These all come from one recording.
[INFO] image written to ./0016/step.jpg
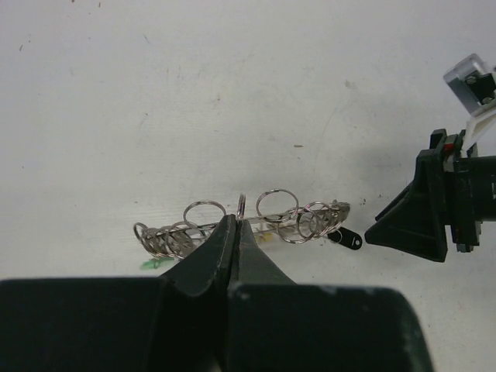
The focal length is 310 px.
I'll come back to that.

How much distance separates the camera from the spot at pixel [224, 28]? Depth: 441 mm.
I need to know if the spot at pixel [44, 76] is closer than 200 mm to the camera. no
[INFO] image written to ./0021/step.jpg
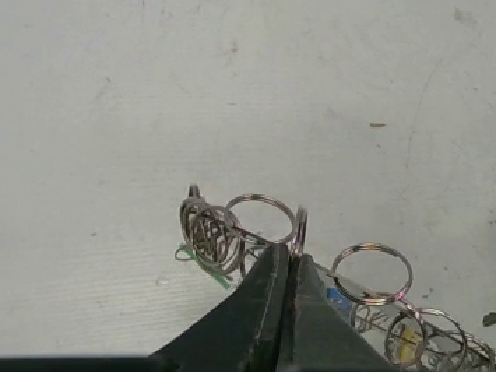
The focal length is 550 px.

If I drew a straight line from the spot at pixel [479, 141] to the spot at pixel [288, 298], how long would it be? Approximately 356 mm.
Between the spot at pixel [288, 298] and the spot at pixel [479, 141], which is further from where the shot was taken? Farther: the spot at pixel [479, 141]
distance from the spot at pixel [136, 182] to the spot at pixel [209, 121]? Roughly 69 mm in a straight line.
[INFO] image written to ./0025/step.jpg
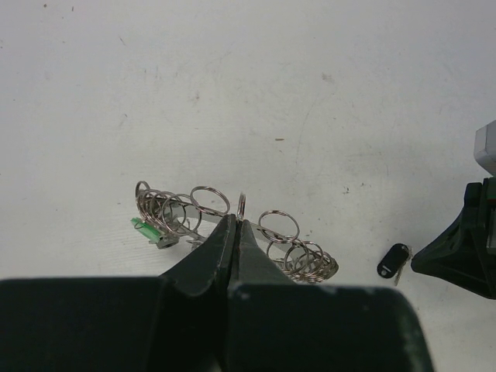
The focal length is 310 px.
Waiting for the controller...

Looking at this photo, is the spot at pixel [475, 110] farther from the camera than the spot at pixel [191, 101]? yes
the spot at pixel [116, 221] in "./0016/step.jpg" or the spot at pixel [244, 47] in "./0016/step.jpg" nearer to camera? The spot at pixel [116, 221] in "./0016/step.jpg", I think.
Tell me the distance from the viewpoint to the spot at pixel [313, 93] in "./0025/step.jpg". Depth: 440 mm.
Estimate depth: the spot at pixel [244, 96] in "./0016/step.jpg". Estimated at 418 mm.
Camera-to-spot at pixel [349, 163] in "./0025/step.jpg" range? About 418 mm.
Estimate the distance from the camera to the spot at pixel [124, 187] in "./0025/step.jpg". Looks like 366 mm.
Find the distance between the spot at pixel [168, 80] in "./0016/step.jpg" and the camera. About 410 mm from the camera.
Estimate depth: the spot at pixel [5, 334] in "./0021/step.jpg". The spot at pixel [5, 334] in "./0021/step.jpg" sits about 363 mm away.
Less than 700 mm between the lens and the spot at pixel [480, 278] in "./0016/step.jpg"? yes
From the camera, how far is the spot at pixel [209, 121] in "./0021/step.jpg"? Looks like 411 mm.
